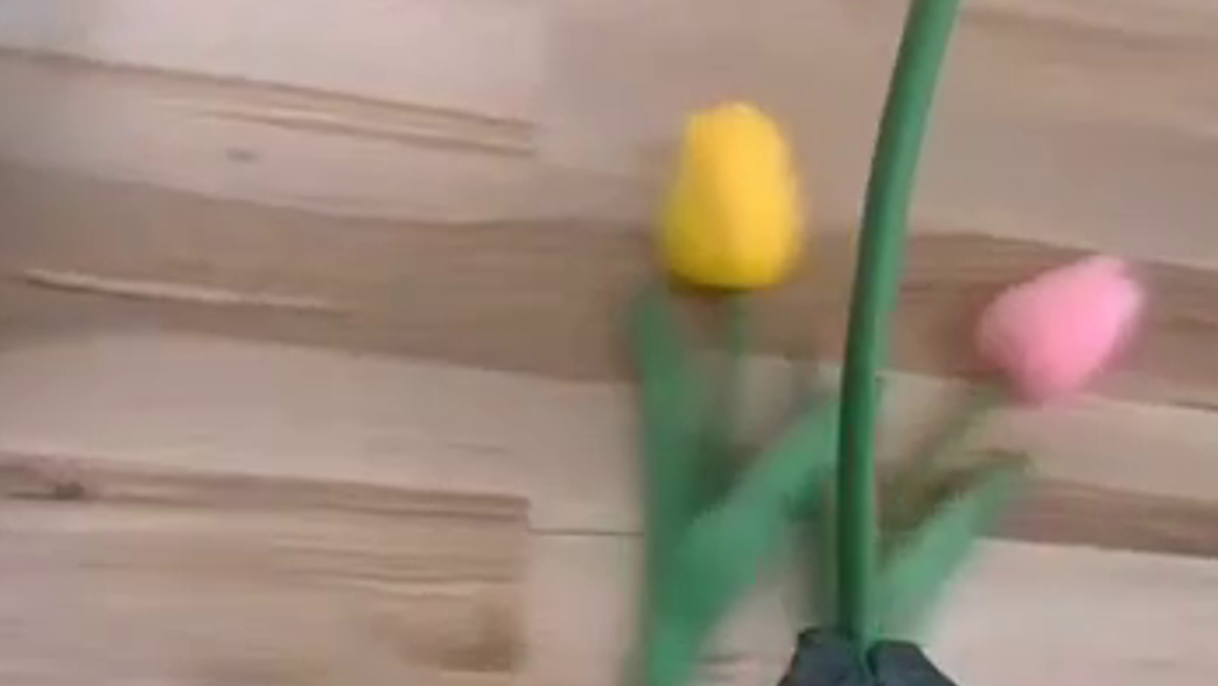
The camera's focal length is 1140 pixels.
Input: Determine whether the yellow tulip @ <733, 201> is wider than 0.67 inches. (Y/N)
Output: Y.
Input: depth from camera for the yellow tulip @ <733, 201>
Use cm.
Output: 27.5 centimetres.
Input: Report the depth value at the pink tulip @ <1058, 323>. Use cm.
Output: Depth: 29.6 centimetres.
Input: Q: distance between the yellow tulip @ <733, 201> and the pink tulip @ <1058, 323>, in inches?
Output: Around 3.6 inches.
